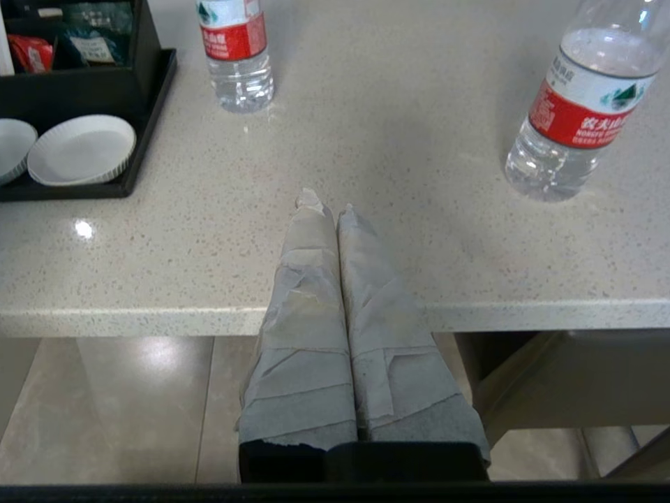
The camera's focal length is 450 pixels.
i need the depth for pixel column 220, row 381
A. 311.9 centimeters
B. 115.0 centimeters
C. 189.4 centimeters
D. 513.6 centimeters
B
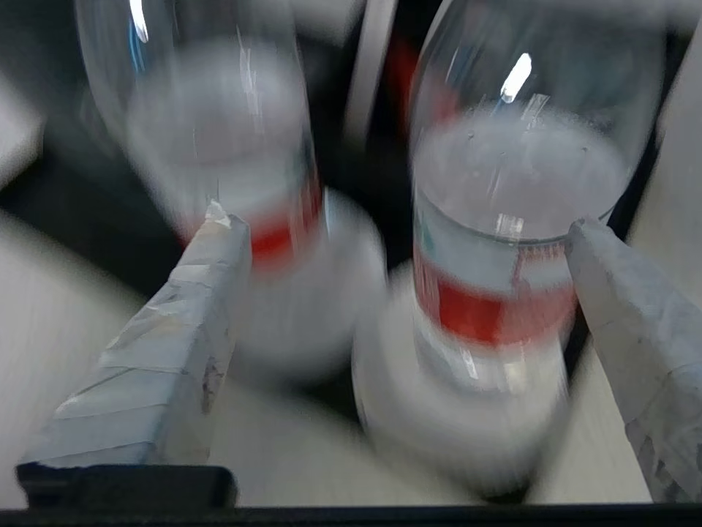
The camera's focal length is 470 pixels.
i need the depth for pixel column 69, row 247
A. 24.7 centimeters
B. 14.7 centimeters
A
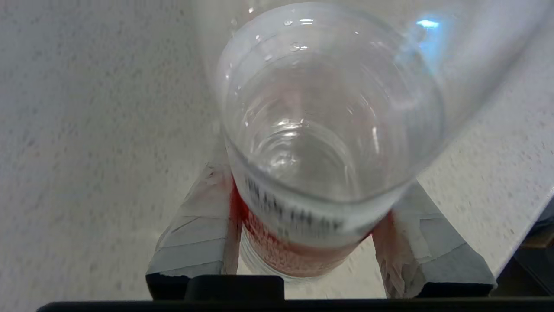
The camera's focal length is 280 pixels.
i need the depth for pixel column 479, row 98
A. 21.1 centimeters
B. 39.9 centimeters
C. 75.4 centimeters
A
